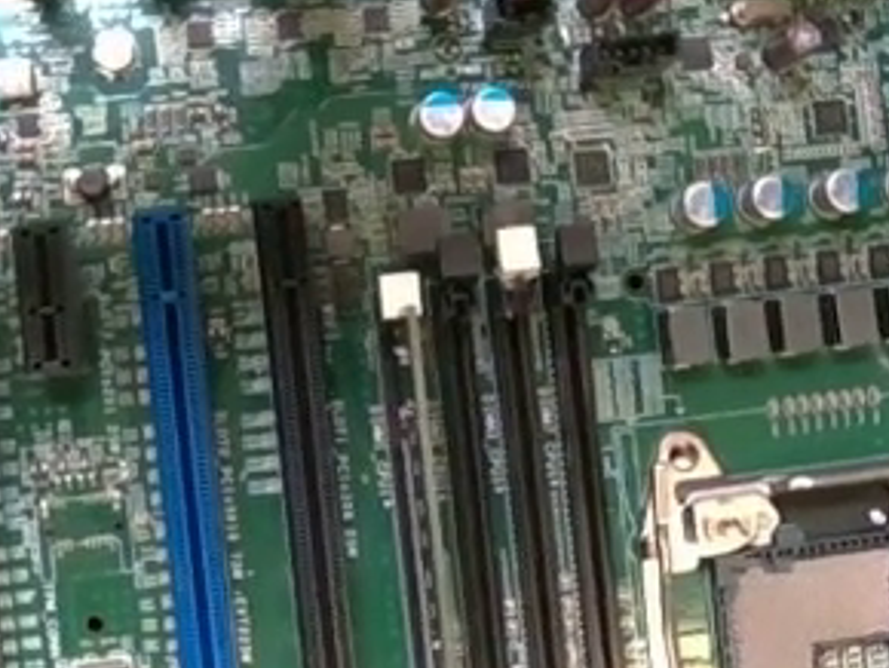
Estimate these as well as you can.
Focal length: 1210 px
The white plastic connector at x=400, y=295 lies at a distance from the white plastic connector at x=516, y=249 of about 21 millimetres.
